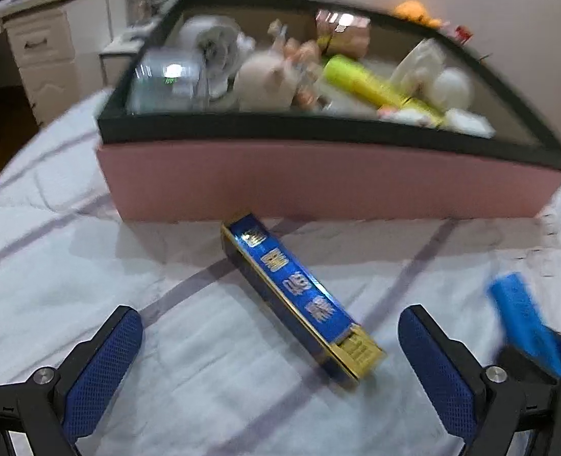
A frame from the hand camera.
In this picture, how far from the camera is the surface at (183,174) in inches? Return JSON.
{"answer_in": 4.7}

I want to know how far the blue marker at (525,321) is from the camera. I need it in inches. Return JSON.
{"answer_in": 4.7}

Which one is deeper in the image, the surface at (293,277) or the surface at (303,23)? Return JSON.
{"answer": "surface at (303,23)"}

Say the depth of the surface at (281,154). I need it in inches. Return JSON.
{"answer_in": 4.6}

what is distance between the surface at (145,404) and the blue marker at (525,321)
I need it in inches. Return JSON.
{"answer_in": 6.8}

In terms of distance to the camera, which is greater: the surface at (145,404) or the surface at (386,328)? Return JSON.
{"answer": "surface at (386,328)"}

